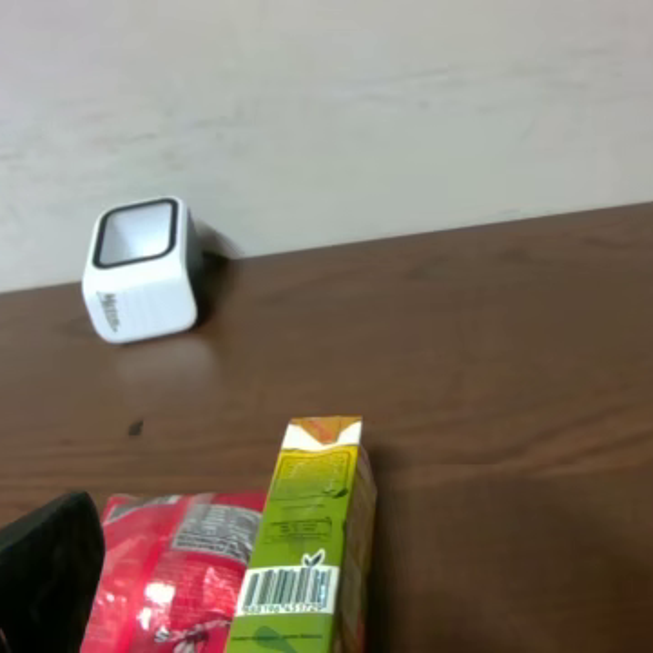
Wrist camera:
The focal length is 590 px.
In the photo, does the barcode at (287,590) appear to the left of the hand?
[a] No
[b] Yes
b
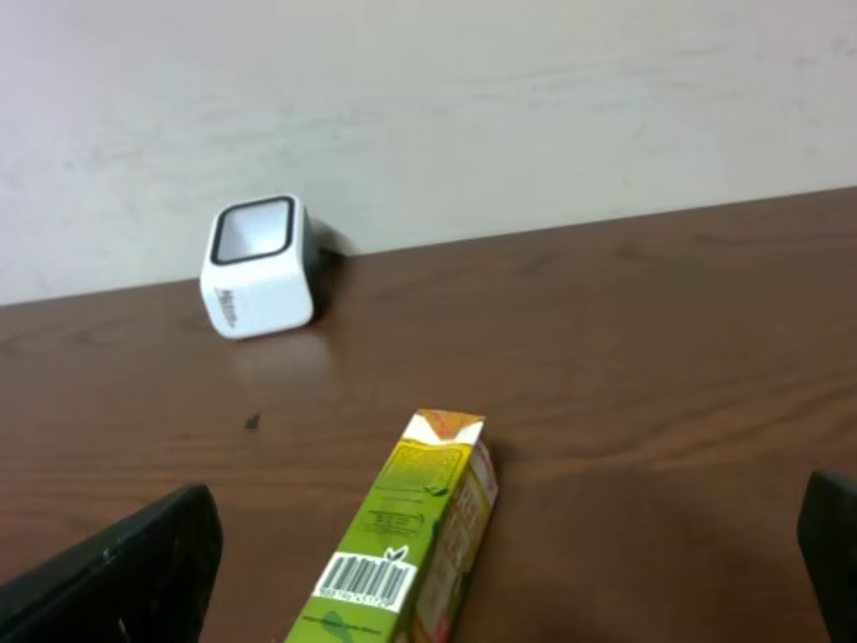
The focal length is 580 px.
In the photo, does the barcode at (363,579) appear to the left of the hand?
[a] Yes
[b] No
a
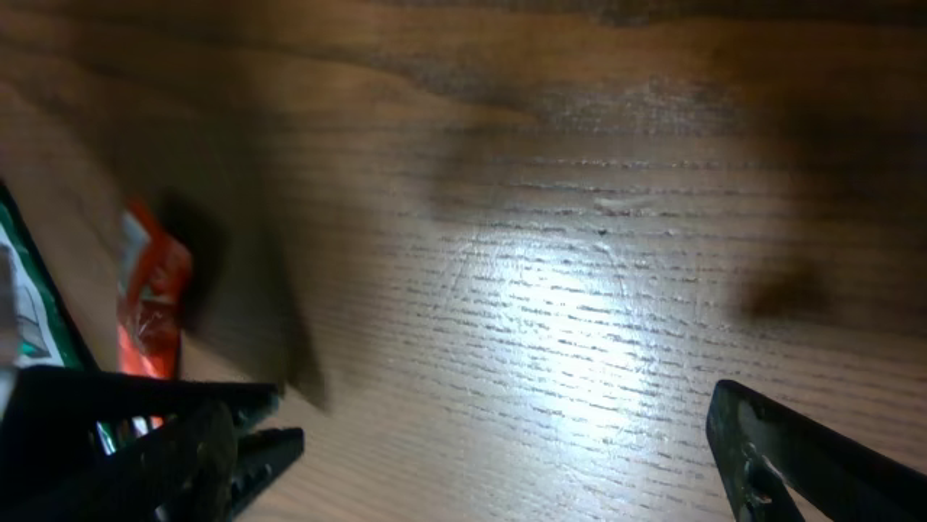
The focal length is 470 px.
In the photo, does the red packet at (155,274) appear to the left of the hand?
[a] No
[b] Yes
b
